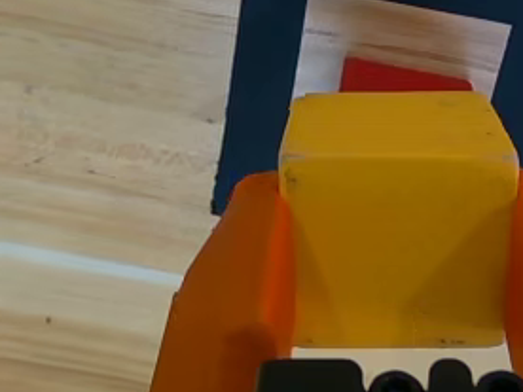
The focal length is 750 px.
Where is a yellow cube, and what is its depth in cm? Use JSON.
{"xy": [396, 178], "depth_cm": 12.8}
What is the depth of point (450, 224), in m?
0.132
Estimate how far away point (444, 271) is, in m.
0.136
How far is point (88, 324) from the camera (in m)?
0.274
